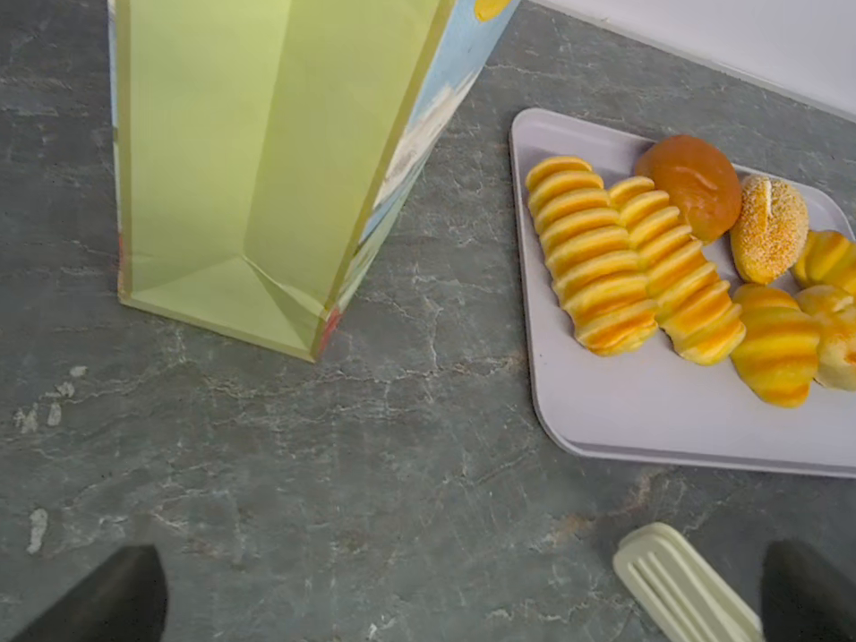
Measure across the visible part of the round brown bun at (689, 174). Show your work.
Real span ≈ 8.7 cm
Opposite edges: (658, 142), (734, 221)
Apparent span = √((734 − 658)² + (221 − 142)²) = 110 px
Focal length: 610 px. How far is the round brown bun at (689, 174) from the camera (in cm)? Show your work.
Depth = focal length × real span ÷ apparent span = 610 × 8.7 ÷ 110 = 48.2 cm
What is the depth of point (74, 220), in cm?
34.2
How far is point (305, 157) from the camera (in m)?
0.241
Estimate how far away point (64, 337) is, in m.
0.313
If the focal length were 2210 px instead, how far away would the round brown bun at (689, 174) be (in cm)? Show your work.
Depth = focal length × real span ÷ apparent span = 2210 × 8.7 ÷ 110 = 174.8 cm
